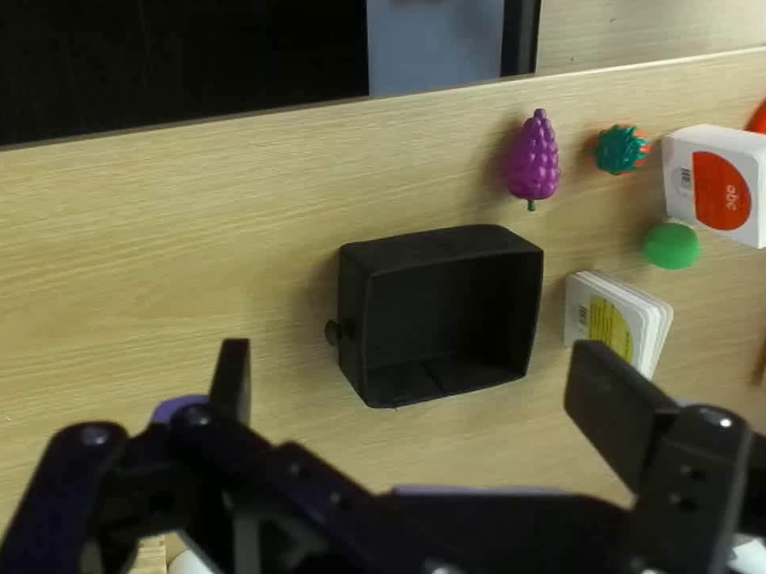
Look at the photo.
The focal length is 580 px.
Always grabbing the rightmost remaining item in view, which of the green ball or the grapes at (534, 164) gets picked second?
The grapes
Would the green ball overhang the gripper more than the black basket at (440, 249) does?
No
With x increasing rightward, is the step dx from the image centre to the green ball positive?
Yes
Suppose the black basket at (440, 249) exactly fills one box and the green ball exactly fills another. Which box holds the green ball, the bigger box or the smaller box?
The smaller box
Imagine arms parked at each side of the frame. Which arm, left or right, would need to stretch less to reach the grapes at (534, 164)?
Right
With x increasing rightward, is the step dx from the image centre to the white abc box at (724, 183) positive?
Yes
